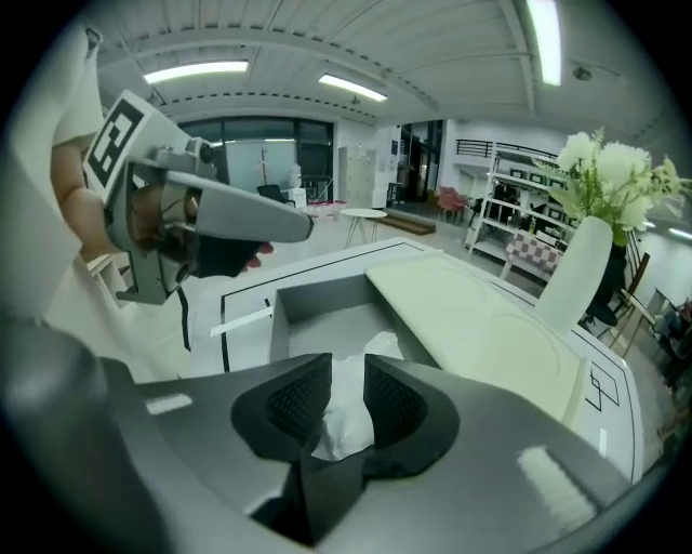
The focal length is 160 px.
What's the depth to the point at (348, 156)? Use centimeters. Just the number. 324.6
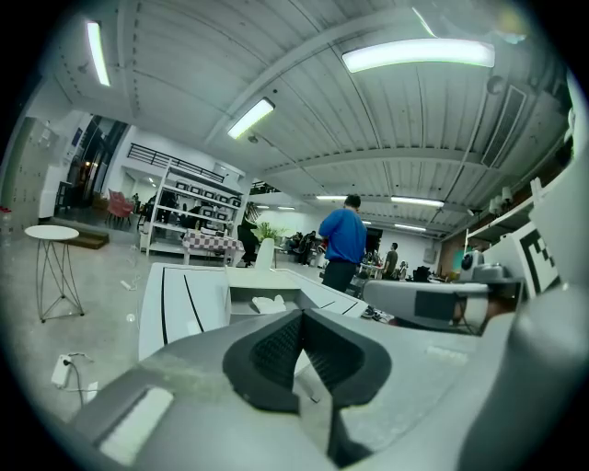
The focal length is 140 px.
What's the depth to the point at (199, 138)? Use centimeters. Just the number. 245.7
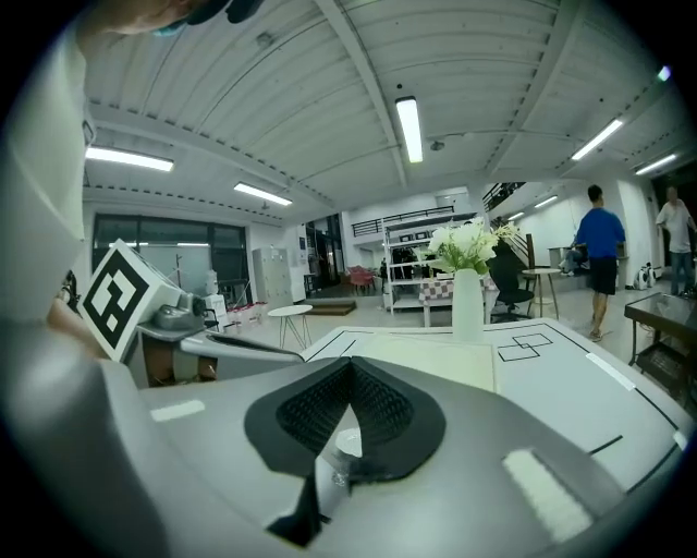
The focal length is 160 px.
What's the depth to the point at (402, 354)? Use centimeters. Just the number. 27.0
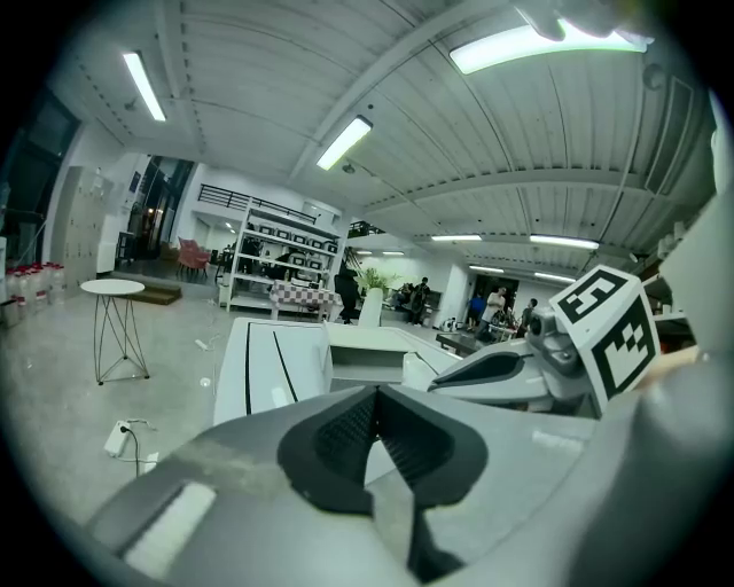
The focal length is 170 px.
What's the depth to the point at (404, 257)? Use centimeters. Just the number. 468.8
